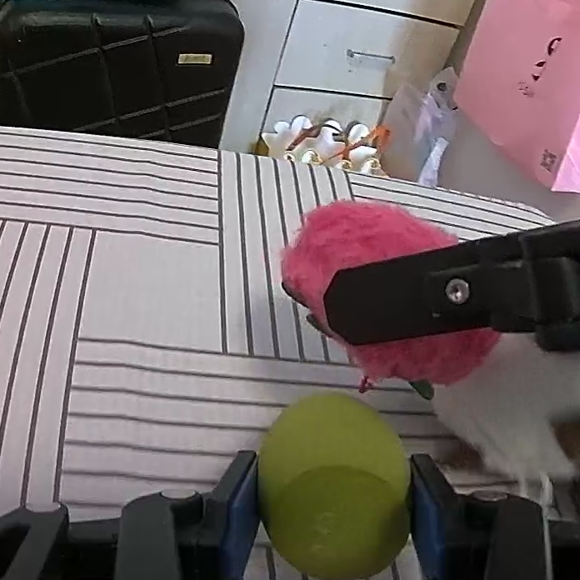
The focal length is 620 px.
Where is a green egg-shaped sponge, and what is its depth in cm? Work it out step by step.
Position in the image: (332, 507)
Edge pixels: (258, 487), (408, 487)
Span in pixels = 408 − 258 = 150 px
True span ≈ 3.3 cm
Depth = focal length × true span / span in pixels = 620 × 3.3 / 150 = 13.6 cm
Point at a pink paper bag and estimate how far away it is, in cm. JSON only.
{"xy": [551, 85], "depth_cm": 79.2}
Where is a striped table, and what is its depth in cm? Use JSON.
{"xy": [34, 310], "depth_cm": 21.2}
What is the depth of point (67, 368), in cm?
20.1
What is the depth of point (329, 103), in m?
1.168
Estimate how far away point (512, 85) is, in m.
0.867
